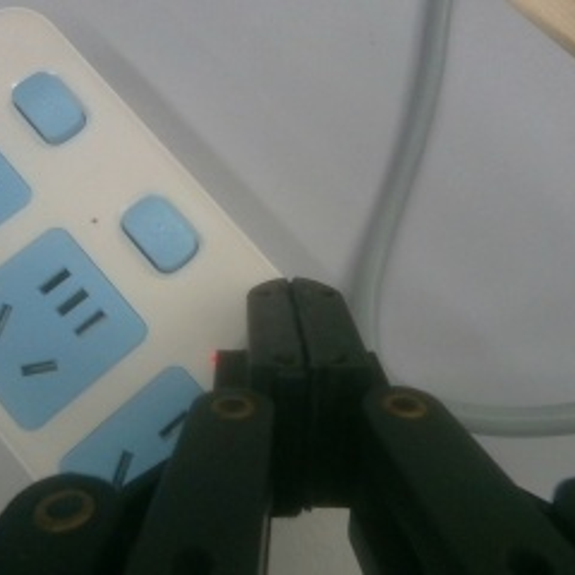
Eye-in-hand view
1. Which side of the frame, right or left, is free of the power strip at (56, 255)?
Right.
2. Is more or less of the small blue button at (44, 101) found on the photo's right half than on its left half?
Less.
